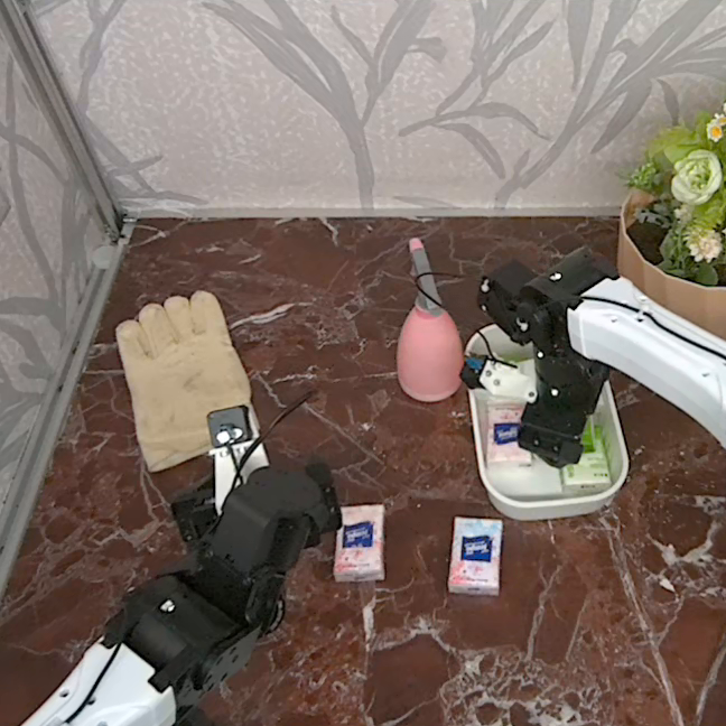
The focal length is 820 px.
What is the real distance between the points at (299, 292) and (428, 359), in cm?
24.8
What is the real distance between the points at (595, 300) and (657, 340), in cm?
6.8
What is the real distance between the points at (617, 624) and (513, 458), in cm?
20.4
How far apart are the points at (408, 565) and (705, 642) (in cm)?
31.8
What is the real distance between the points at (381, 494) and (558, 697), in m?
0.287
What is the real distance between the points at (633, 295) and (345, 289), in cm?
55.0
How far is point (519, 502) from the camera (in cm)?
87.5
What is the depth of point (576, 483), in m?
0.929
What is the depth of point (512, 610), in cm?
86.8
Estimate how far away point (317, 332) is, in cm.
109.6
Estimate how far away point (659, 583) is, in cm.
88.6
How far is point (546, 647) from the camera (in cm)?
84.2
